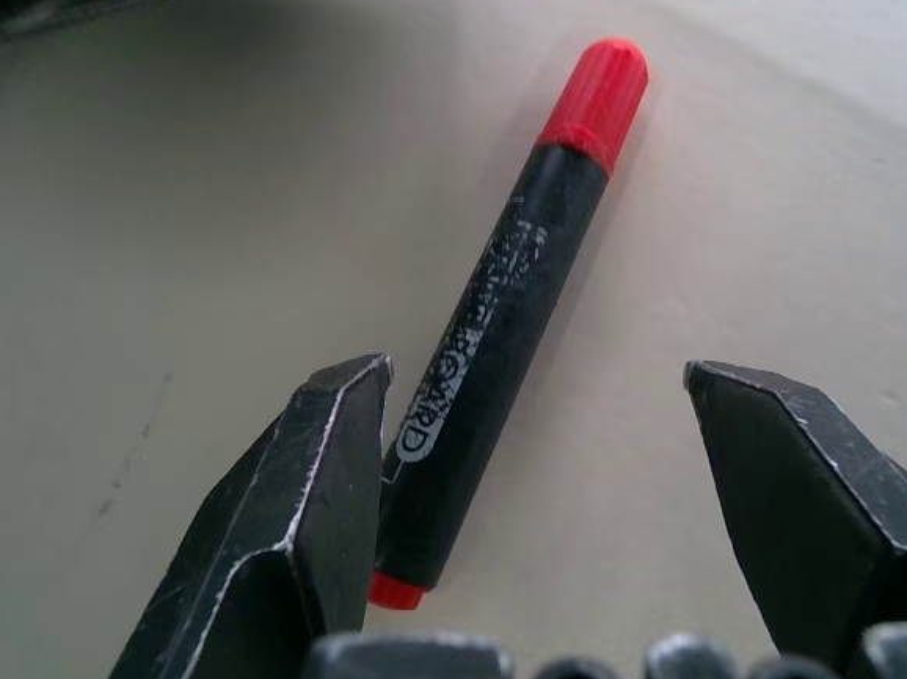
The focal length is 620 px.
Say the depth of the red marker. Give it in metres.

About 0.127 m

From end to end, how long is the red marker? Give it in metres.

About 0.134 m

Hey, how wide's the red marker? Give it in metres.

About 0.018 m

